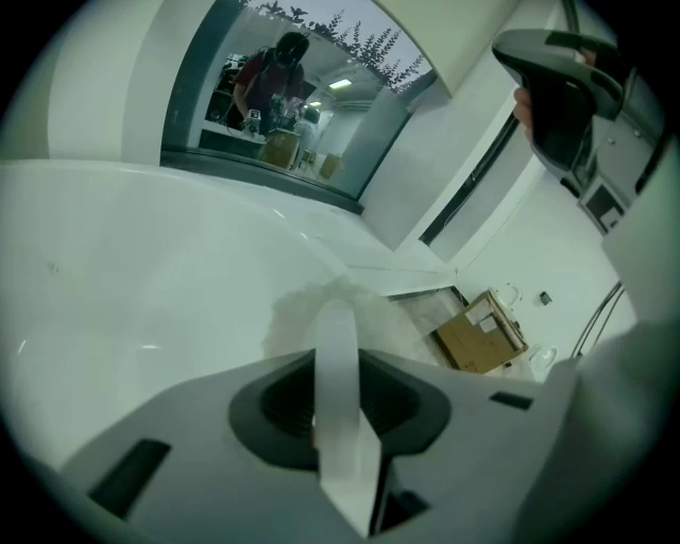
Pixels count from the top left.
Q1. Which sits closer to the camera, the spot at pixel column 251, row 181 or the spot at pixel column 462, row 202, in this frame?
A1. the spot at pixel column 251, row 181

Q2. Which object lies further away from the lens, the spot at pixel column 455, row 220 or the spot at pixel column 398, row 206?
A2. the spot at pixel column 455, row 220

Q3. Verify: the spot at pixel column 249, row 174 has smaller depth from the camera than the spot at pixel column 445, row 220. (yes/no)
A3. yes

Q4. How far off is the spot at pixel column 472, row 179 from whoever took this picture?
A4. 92.5 cm

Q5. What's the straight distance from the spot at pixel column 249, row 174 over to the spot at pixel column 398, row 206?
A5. 59.7 cm

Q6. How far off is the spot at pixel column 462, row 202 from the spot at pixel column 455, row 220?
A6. 16.2 cm

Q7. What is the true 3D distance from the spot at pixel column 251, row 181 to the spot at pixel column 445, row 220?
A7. 137.4 cm

